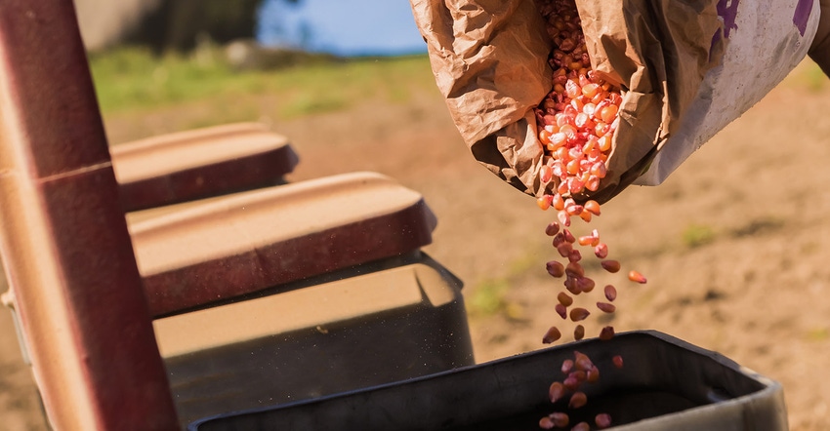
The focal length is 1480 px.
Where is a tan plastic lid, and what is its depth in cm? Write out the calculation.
Pixel: (273, 237)
Edges: (139, 263), (426, 208)
Size in the image = sqrt((426 - 139)^2 + (263 - 208)^2) = 292 px
Actual size ≈ 29.0 cm
Distance from the camera = focal length * actual size / size in the image = 1480 * 29.0 / 292 = 147.0 cm
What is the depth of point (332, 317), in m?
1.456
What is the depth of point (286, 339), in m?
1.452
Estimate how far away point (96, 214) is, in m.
1.287
